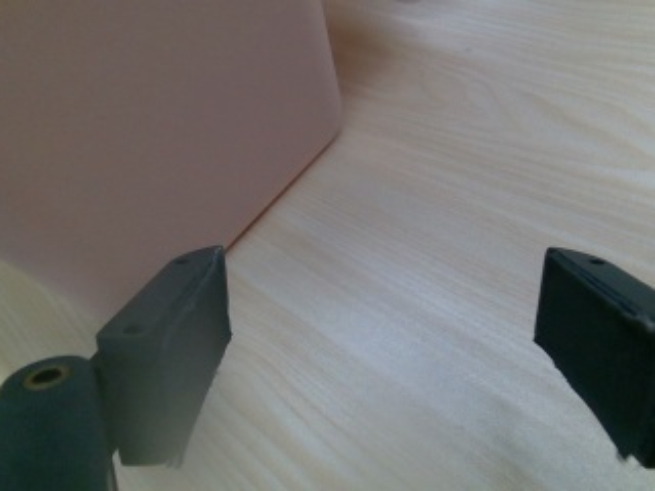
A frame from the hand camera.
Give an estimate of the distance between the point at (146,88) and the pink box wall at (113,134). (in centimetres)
1.7 centimetres
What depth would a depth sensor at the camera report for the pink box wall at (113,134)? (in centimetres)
14.0 centimetres
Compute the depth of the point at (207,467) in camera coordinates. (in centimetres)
16.1 centimetres
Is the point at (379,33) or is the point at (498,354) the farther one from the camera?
the point at (379,33)
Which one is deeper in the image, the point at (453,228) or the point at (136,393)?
the point at (453,228)
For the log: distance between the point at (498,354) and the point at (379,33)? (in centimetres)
20.8 centimetres
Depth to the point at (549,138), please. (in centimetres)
20.1 centimetres
